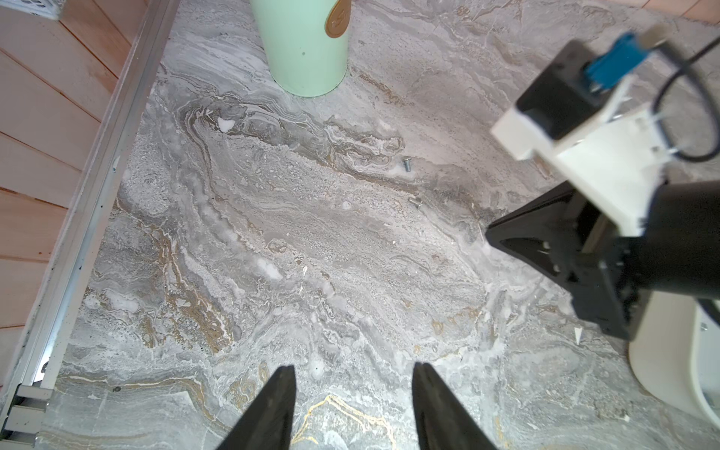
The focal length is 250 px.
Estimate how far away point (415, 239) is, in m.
0.30
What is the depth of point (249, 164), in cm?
30.6
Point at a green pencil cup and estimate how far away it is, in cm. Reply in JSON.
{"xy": [301, 27], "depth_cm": 24.3}
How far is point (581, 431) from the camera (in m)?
0.27
